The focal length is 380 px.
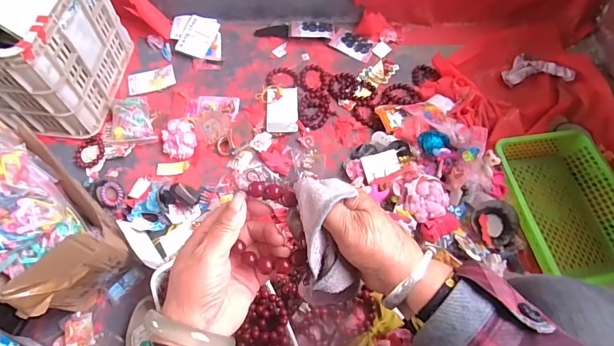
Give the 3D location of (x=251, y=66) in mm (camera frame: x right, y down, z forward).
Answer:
(-160, -306, 1076)

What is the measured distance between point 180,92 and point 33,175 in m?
0.491

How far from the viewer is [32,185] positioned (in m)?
0.570

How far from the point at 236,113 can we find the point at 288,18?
0.360 metres

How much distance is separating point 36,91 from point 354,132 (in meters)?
0.722

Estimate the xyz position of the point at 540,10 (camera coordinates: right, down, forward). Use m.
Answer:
(0.673, -0.467, 1.119)

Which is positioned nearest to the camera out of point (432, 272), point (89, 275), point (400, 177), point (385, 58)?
point (432, 272)

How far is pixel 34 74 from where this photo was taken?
726 mm

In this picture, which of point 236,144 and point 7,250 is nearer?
point 7,250

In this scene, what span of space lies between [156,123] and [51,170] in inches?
14.45

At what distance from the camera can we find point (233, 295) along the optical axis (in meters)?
0.320

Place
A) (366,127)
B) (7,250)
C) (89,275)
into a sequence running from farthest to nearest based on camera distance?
(366,127), (89,275), (7,250)

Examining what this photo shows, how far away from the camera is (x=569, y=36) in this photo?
116.3 cm

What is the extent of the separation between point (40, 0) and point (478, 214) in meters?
1.037

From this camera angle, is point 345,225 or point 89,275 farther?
point 89,275

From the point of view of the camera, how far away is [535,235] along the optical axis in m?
0.798

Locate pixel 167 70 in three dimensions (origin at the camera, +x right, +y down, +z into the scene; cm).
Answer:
(-39.1, -28.7, 104.1)

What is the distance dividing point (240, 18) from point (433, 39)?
1.940 feet

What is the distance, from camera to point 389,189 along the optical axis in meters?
0.870

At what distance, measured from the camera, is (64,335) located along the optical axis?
0.728m

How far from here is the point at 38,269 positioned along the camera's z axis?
0.551m

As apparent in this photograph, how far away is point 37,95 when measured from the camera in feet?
2.554

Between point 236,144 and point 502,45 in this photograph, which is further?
point 502,45
